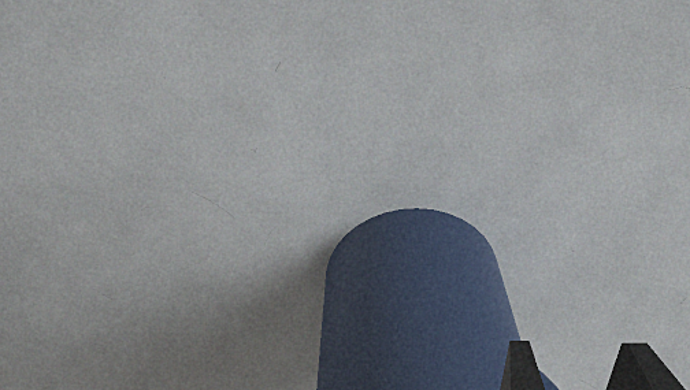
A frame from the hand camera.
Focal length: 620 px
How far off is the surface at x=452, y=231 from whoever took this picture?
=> approx. 20.7 cm
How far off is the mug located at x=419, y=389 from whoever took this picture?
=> approx. 14.7 cm
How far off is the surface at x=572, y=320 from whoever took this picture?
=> approx. 24.1 cm
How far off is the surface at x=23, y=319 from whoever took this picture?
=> approx. 24.7 cm
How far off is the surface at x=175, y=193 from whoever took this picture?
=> approx. 21.6 cm
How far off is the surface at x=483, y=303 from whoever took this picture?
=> approx. 18.0 cm
